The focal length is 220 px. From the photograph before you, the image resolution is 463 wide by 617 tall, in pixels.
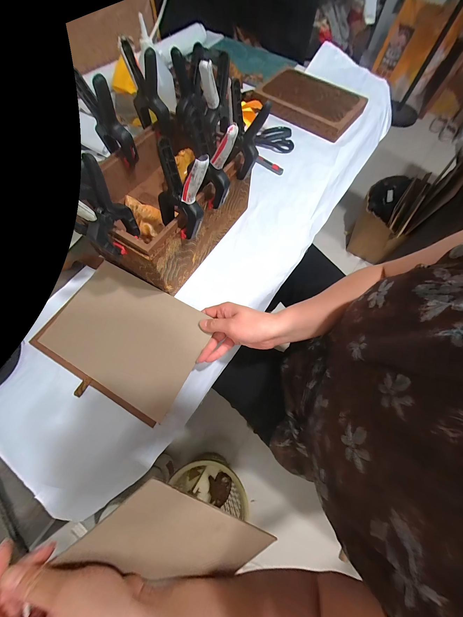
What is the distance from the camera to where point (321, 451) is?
0.751 ft

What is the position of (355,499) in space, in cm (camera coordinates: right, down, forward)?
(10.4, 16.1, 18.4)

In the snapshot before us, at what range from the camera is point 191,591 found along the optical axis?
0.214m

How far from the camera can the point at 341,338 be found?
277 millimetres

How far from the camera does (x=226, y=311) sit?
1.100 feet

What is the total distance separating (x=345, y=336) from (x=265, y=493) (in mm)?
948

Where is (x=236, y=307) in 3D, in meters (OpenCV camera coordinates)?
(0.008, -0.001, 0.329)

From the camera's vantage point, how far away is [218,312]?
0.347 metres

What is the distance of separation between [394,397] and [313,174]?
53.8 centimetres

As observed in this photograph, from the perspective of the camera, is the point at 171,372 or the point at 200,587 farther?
the point at 171,372

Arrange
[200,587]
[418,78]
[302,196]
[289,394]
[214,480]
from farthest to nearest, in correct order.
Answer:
[418,78] > [214,480] > [302,196] > [289,394] > [200,587]

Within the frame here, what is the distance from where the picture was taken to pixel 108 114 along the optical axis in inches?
12.22

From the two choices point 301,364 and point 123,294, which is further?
point 301,364

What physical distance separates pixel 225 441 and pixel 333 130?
1189 millimetres

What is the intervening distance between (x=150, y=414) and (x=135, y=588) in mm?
158

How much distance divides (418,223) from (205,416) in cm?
130.7

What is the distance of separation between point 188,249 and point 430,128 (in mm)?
2636

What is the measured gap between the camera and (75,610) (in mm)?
163

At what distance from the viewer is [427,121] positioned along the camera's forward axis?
6.013ft

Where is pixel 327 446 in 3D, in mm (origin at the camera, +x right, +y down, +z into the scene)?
(98, 141, 224)

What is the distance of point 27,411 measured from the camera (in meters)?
0.321

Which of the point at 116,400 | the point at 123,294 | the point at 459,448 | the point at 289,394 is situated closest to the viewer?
the point at 459,448

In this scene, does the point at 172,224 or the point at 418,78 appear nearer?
the point at 172,224
